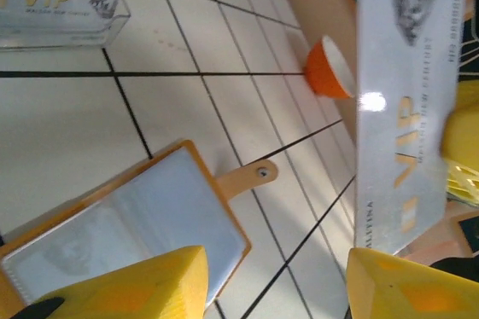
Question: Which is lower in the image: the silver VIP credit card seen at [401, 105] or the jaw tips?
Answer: the jaw tips

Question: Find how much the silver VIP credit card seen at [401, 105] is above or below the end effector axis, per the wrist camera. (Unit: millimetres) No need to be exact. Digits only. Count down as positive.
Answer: -39

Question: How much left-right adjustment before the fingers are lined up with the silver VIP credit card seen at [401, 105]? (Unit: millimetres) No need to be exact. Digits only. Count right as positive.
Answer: +35

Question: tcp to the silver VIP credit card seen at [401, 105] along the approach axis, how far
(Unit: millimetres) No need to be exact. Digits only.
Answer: 21

